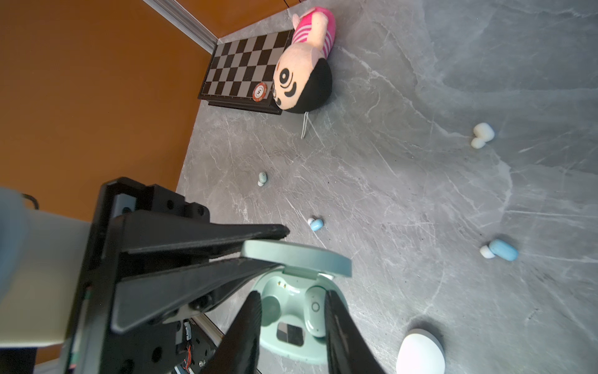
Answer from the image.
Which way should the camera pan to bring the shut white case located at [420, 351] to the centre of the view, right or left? right
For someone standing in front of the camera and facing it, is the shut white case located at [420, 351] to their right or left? left
